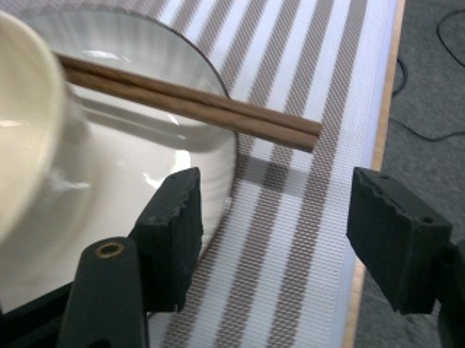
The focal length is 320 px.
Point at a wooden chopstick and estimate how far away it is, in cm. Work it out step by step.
Pixel: (289, 131)
Edges: (183, 115), (190, 88)
Apparent size = √((190 − 183)² + (115 − 88)²) = 28 px
Physical size ≈ 1.3 cm
Distance = focal length × physical size / apparent size = 320 × 1.3 / 28 = 14.9 cm
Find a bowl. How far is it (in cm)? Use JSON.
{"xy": [16, 160], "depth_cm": 16.5}
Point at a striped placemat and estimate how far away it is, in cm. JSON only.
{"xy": [297, 51], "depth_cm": 20.3}
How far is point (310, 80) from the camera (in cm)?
19.4
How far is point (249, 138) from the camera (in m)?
0.180
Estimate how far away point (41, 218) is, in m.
0.105
